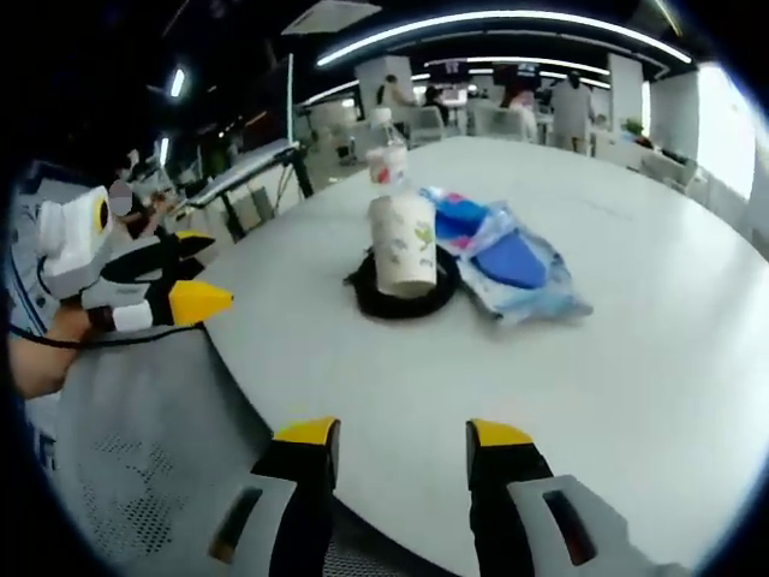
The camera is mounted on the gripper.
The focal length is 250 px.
Is the paper cup narrow enough relative to a 3.3cm gripper opening?
(A) No
(B) Yes
A
Tell me whether the bottle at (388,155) has to head closer to the camera or farther from the camera to reach the paper cup.
(A) closer
(B) farther
A
